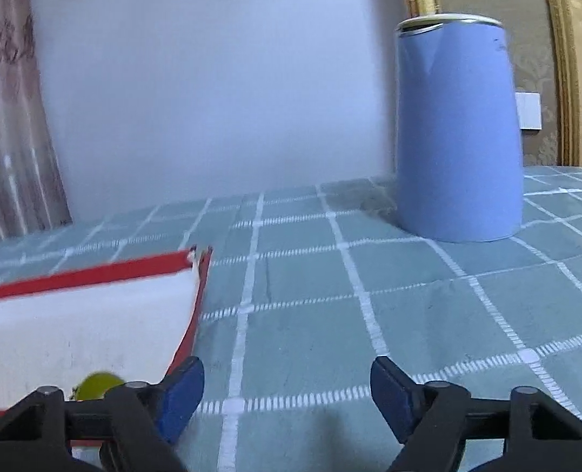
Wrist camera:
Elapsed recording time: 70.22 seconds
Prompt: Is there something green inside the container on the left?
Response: Yes, there is.

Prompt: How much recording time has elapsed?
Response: The elapsed recording time is 70.22 seconds.

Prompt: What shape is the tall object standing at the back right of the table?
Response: It is shaped like a cylinder.

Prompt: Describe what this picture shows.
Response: A gripper's dark fingers reach over a table covered with a line-patterned cloth, with a red-rimmed white container on the left and a blue canister-like object on the right.

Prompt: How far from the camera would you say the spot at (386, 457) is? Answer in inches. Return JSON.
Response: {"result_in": 6.3}

